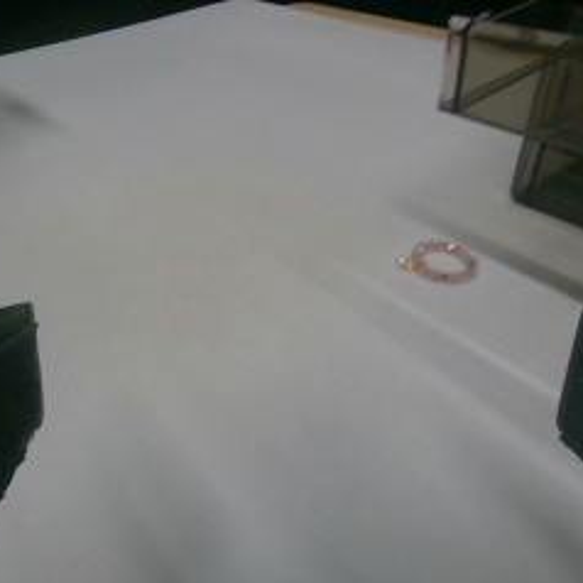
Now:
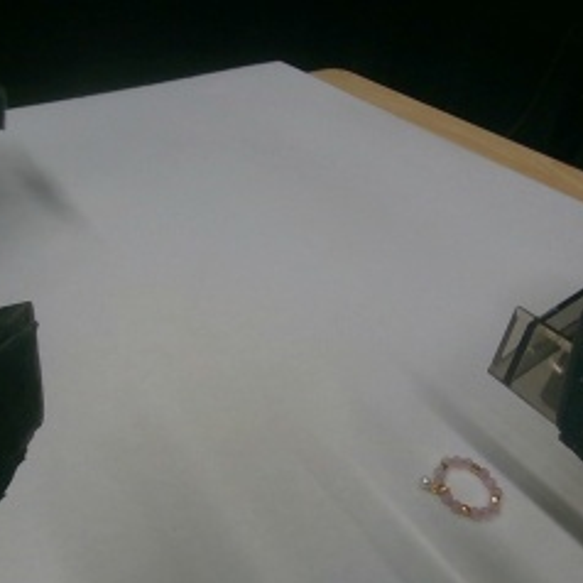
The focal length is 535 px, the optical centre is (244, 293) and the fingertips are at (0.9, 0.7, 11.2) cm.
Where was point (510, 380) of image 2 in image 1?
[460, 107]
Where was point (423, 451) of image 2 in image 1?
[400, 243]
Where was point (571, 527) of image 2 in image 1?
[545, 279]
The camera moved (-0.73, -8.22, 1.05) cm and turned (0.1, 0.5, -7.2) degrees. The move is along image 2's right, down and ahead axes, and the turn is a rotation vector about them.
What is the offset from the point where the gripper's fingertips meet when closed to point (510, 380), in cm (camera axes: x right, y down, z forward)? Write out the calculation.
Match in image 1: (460, 107)
Lens distortion: small
Corrected for the turn = (460, 107) rotated by (-0.1, -0.5, 7.2) degrees = (476, 137)
Shift in y = 137 − 380 = -243 px
Pixels from centre = 137 − 293 = -156 px
Depth = (focal length × move down − pixels from centre × move ahead) / shift = (535 × (-8.22) − (-156) × 1.05) / (-243) = (-4397.7 − (-163.8)) / (-243) = -4233.9 / (-243) = 17.4 cm
Right of the camera = (x − centre x) × depth / focal length = (510 − 244) × 17.4 / 535 = 8.7 cm
Down from the camera = (y − centre y) × depth / focal length = (380 − 293) × 17.4 / 535 = 2.8 cm
From the fingertips = (right, down, depth) − fingertips = (8.7, 2.8, 17.4) − (0.9, 0.7, 11.2) = (7.8, 2.1, 6.2) cm
If I closed now, would that point be between the fingertips? no
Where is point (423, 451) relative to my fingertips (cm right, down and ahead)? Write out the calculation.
Match in image 1: (400, 243)
Lens distortion: small
Corrected for the turn = (400, 243) rotated by (-0.1, -0.5, 7.2) degrees = (400, 264)
Shift in y = 264 − 451 = -187 px
Pixels from centre = 264 − 293 = -29 px
Depth = (focal length × move down − pixels from centre × move ahead) / shift = (535 × (-8.22) − (-29) × 1.05) / (-187) = (-4397.7 − (-30.45)) / (-187) = -4367.25 / (-187) = 23.4 cm
Right of the camera = (x − centre x) × depth / focal length = (423 − 244) × 23.4 / 535 = 7.8 cm
Down from the camera = (y − centre y) × depth / focal length = (451 − 293) × 23.4 / 535 = 6.9 cm
From the fingertips = (right, down, depth) − fingertips = (7.8, 6.9, 23.4) − (0.9, 0.7, 11.2) = (6.9, 6.2, 12.2) cm
If I closed now, would that point be between the fingertips? no
